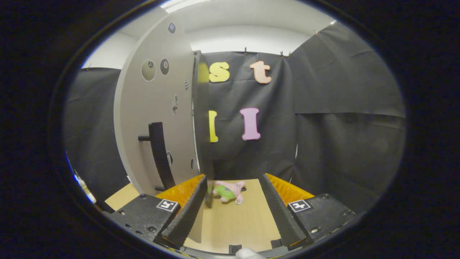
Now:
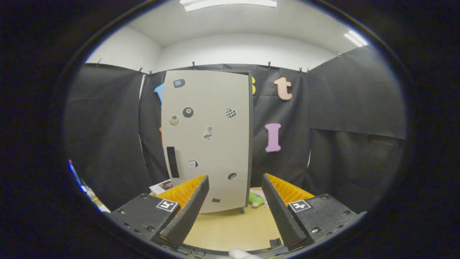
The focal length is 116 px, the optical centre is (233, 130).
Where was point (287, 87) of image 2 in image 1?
[265, 70]
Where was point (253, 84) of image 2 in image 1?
[227, 69]
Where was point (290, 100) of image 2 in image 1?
[269, 83]
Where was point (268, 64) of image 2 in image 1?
[245, 49]
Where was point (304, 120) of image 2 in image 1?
[287, 104]
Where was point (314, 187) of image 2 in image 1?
[305, 182]
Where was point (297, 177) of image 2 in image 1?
[283, 170]
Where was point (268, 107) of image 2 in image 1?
[244, 91]
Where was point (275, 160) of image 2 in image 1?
[256, 151]
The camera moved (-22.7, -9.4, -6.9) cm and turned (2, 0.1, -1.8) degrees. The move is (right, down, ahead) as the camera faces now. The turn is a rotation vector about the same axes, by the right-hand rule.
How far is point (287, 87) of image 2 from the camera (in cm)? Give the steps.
Same point in image 1: (265, 70)
Lens distortion: too large to triangulate
Depth ≈ 99.3 cm
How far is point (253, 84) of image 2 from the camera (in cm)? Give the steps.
Same point in image 1: (227, 69)
Lens distortion: too large to triangulate
Depth ≈ 100.6 cm
